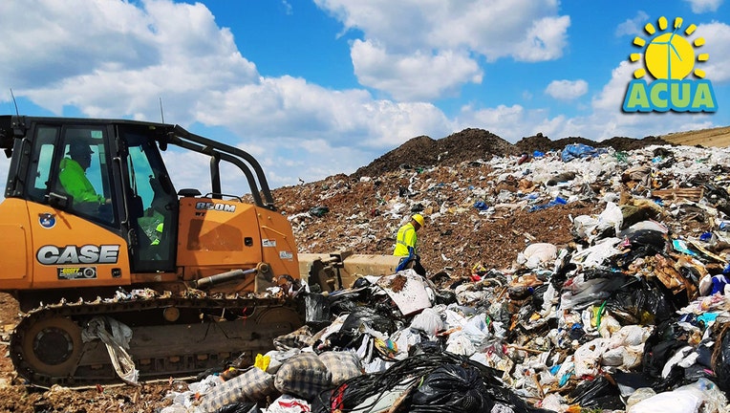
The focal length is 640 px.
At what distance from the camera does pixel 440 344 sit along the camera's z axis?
6.30 metres

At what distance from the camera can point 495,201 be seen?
15.8 metres

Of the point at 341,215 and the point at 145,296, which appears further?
the point at 341,215

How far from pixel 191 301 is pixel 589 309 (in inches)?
157

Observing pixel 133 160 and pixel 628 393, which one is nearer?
pixel 628 393

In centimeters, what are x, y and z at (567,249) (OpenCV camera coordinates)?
(256, 55, 815)

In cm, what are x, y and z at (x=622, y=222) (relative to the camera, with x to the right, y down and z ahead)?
(315, 19, 788)

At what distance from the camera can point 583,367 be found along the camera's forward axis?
18.0ft

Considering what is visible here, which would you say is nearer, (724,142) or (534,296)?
(534,296)

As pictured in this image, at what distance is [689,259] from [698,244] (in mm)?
656

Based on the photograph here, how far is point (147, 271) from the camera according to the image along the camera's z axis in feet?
20.9

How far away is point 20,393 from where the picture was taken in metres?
5.90

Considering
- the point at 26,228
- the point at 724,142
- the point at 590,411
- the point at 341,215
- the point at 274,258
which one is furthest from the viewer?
the point at 724,142

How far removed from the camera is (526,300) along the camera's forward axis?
756 cm

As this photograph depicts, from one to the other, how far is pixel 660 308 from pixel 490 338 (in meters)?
1.64

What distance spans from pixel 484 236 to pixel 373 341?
7.30 meters

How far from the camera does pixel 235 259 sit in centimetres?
685

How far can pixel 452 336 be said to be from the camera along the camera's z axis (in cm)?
657

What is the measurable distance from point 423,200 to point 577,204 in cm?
494

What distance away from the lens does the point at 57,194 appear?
6.06 m

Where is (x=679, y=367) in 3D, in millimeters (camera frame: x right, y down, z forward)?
(2389, 1222, 4891)

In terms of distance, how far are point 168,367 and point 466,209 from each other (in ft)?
33.9

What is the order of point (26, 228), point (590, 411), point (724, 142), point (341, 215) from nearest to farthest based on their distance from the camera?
1. point (590, 411)
2. point (26, 228)
3. point (341, 215)
4. point (724, 142)
